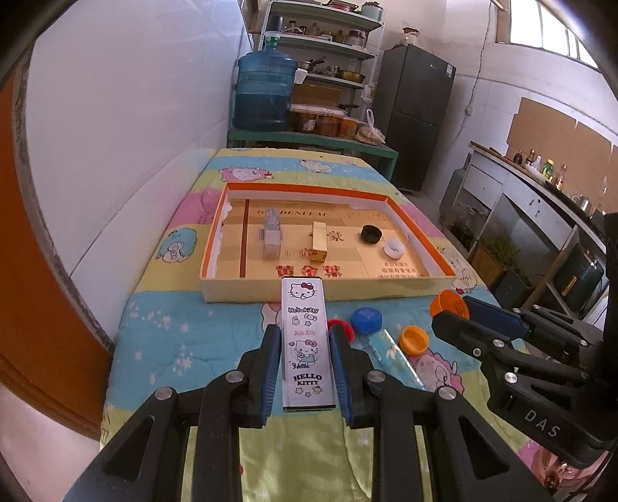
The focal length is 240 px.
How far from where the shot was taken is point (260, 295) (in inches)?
8.65

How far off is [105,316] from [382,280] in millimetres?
279

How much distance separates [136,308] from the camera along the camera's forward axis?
193 mm

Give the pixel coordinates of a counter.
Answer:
(541, 193)

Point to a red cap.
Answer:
(349, 333)

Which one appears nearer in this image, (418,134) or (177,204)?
(177,204)

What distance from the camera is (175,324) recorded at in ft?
0.63

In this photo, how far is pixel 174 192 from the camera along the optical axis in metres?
0.34

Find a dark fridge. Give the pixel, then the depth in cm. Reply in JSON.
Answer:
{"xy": [417, 112], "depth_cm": 158.8}

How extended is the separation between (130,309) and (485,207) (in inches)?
67.81

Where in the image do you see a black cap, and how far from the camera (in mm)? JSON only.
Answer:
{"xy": [371, 234], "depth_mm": 329}

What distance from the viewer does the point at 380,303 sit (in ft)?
0.83

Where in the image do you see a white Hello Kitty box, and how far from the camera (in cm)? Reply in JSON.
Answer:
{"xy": [306, 340], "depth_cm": 11.9}

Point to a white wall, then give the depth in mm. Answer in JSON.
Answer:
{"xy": [135, 155], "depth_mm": 195}

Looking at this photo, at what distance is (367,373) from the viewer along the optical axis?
0.260 ft

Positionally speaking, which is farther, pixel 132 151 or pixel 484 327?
pixel 132 151

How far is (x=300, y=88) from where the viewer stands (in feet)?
2.90

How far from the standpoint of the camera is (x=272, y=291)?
21.9cm

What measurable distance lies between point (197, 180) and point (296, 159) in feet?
0.99

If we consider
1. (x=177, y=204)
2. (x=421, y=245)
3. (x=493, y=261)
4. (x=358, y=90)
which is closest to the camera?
(x=421, y=245)

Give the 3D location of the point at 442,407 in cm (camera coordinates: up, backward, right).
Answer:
(-4.5, -5.8, 4.4)

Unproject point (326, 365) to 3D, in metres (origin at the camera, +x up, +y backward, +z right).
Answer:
(-0.048, -0.113, 0.010)

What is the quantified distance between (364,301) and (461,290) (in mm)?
173
